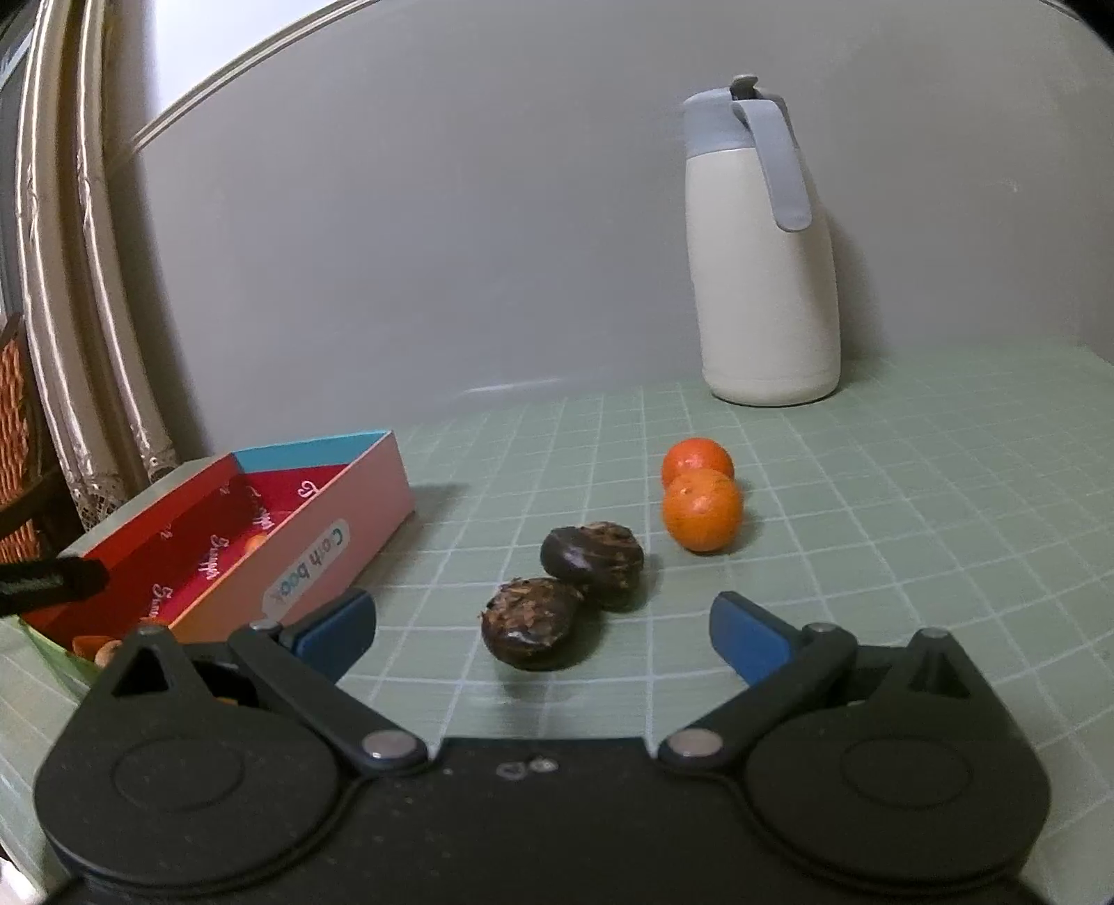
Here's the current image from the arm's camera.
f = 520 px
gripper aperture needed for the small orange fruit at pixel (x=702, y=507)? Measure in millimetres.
Close to 39 millimeters.
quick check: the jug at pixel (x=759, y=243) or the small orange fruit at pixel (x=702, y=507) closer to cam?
Going with the small orange fruit.
